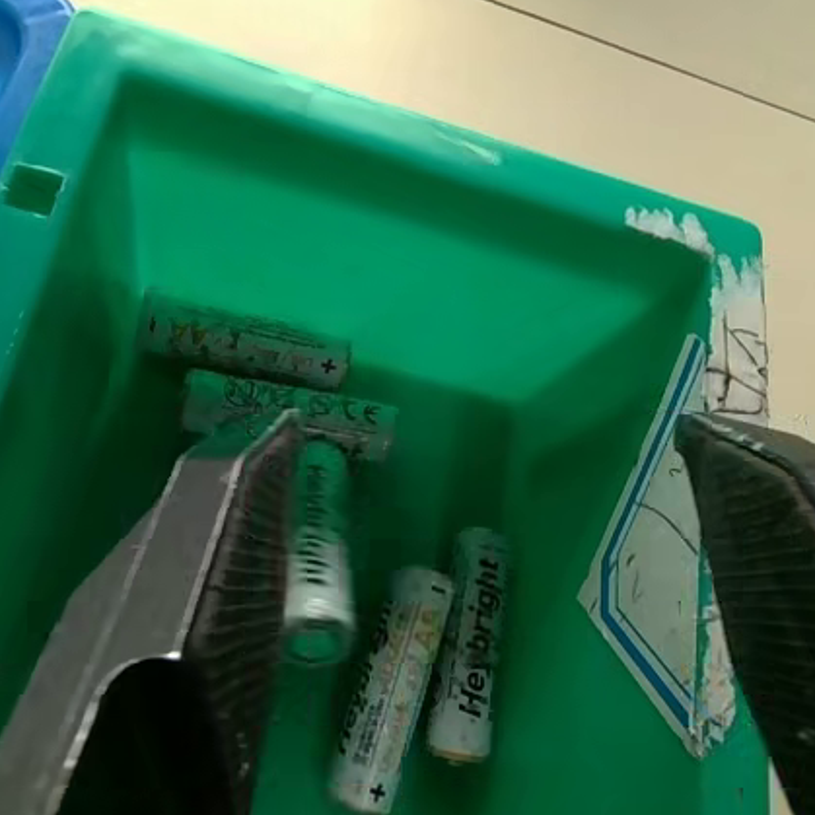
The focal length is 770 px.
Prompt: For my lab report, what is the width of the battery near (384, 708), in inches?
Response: 0.6 inches

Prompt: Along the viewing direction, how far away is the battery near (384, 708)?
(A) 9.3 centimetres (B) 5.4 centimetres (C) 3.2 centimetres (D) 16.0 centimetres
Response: (D) 16.0 centimetres

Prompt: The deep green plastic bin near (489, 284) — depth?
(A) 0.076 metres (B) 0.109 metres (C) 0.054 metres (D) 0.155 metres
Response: (D) 0.155 metres

